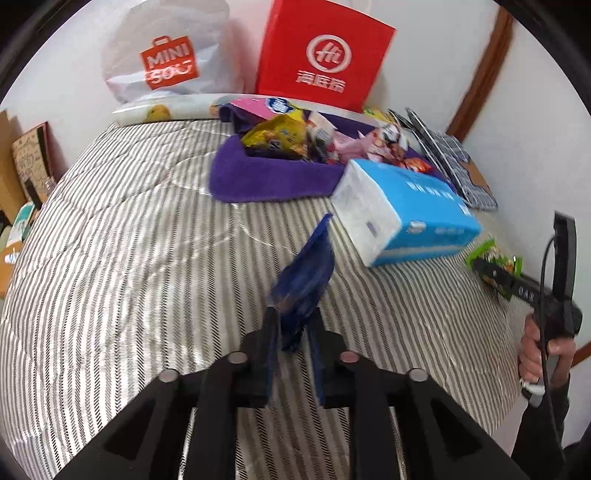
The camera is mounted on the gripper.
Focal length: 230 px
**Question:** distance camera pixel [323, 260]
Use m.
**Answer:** 0.119

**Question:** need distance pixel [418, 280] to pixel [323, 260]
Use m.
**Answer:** 0.126

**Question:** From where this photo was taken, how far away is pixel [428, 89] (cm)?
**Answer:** 45.9

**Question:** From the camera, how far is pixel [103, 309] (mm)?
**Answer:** 110

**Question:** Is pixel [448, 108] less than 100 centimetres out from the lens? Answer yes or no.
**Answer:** yes

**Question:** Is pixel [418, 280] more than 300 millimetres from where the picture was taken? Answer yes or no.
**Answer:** no

